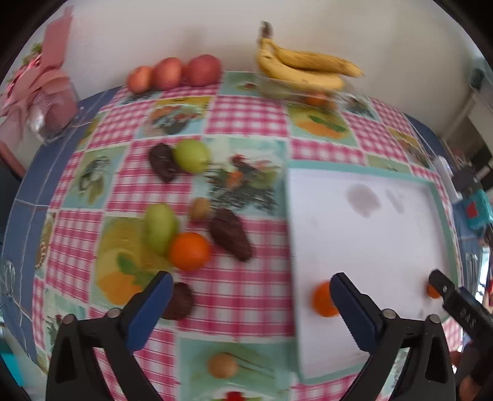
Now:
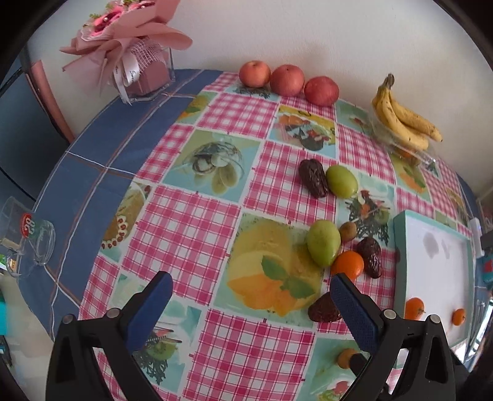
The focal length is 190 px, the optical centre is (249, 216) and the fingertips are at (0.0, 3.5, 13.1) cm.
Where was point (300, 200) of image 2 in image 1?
[152, 189]
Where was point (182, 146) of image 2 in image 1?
[75, 172]
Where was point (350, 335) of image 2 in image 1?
[225, 336]
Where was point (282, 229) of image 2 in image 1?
[133, 224]
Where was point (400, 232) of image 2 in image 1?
[286, 192]
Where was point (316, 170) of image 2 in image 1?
[157, 154]
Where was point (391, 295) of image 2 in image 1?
[286, 281]
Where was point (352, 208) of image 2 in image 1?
[216, 181]
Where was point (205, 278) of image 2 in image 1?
[84, 280]
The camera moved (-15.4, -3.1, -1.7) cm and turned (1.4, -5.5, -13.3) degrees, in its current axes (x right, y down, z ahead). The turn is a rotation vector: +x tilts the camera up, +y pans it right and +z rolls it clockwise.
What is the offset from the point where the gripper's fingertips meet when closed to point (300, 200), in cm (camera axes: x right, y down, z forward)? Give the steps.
Same point in image 1: (152, 189)
Lens distortion: too large to triangulate
Depth ≈ 23.8 cm
Right of the camera ≈ 6.5 cm
Down from the camera ≈ -2.2 cm
Offset = (right, down, depth) - fingertips = (6.5, -2.2, 23.8) - (0.0, 3.5, 13.1) = (6.5, -5.7, 10.7) cm
Between the fingers? no
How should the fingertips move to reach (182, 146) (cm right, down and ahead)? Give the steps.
Same point in image 1: (75, 172)
Lens distortion: too large to triangulate
Depth ≈ 26.5 cm
Right of the camera ≈ -10.4 cm
Down from the camera ≈ -10.8 cm
Offset = (right, down, depth) - fingertips = (-10.4, -10.8, 26.5) - (0.0, 3.5, 13.1) = (-10.4, -14.3, 13.4) cm
Between the fingers? no
